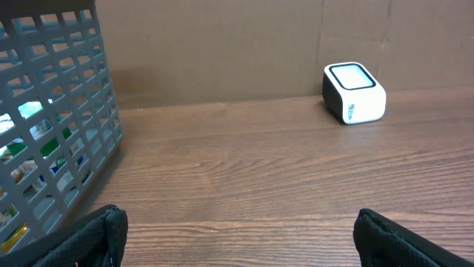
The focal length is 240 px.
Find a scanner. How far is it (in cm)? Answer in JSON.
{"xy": [355, 93], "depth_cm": 45.3}
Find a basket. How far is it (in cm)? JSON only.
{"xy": [52, 118], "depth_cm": 24.7}
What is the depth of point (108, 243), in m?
0.09
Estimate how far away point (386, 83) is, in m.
0.60
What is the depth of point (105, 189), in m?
0.37
